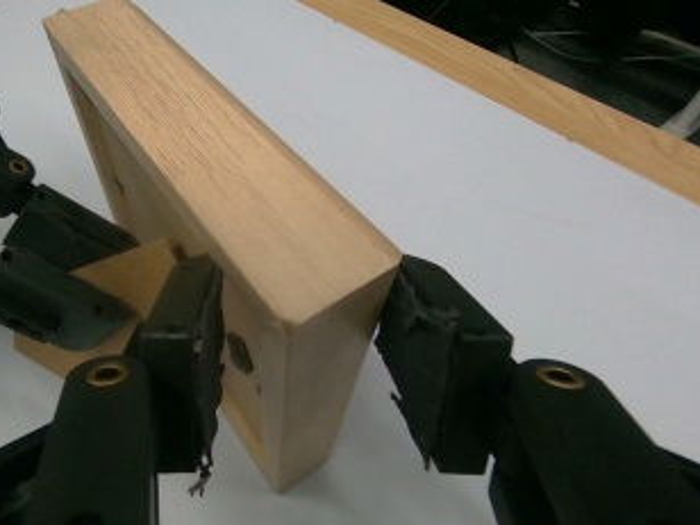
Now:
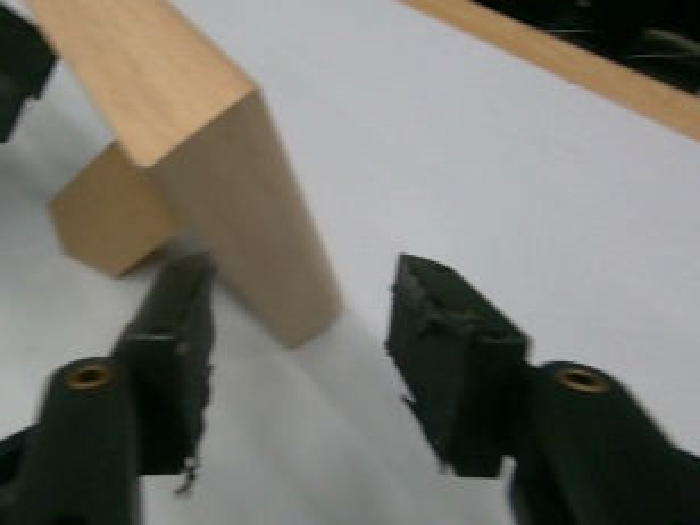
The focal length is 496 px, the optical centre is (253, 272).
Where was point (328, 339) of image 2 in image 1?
[310, 479]
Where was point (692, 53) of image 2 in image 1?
[687, 55]
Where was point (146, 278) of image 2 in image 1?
hidden
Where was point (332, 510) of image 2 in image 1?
out of view
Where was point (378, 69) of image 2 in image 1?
[364, 130]
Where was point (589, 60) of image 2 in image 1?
[587, 105]
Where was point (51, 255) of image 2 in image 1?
[6, 378]
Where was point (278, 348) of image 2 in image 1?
[254, 493]
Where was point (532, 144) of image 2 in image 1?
[531, 218]
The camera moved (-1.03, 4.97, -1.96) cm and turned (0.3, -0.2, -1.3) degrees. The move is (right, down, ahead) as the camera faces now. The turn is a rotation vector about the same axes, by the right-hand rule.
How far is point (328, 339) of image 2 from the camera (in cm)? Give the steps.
Same point in image 1: (310, 479)
Lens distortion: small
With the camera's turn undone = (310, 479) rotated by (-0.3, 0.2, 1.3) degrees = (307, 483)
Disparity in y = 483 − 339 = 144 px
Pixels from centre = 483 − 272 = 211 px
Depth = (focal length × move down − pixels from centre × move ahead) ÷ disparity = (496 × 4.97 − 211 × (-1.96)) ÷ 144 = (2465.12 − (-413.56)) ÷ 144 = 2878.68 ÷ 144 = 20.0 cm
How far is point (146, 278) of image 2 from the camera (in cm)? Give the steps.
Same point in image 1: hidden, so can't triangulate
Depth ≈ 21.4 cm
